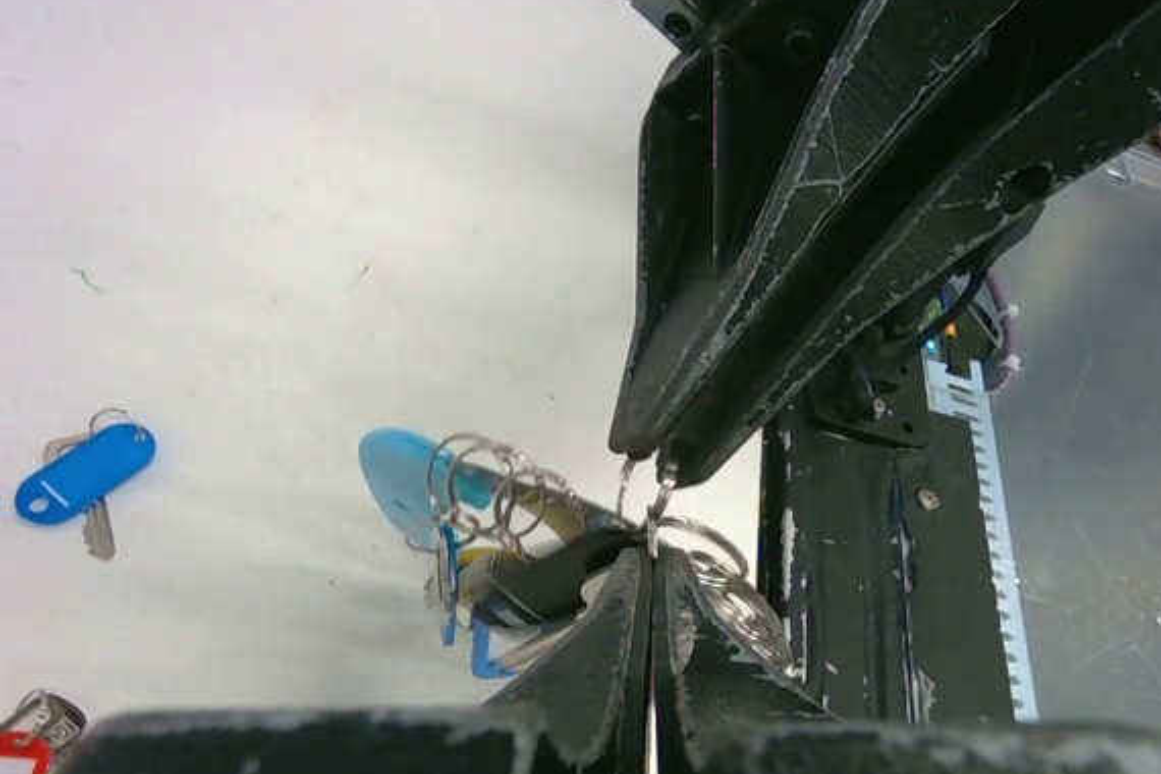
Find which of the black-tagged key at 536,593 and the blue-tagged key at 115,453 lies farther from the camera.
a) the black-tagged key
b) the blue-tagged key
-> b
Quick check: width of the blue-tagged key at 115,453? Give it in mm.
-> 21 millimetres
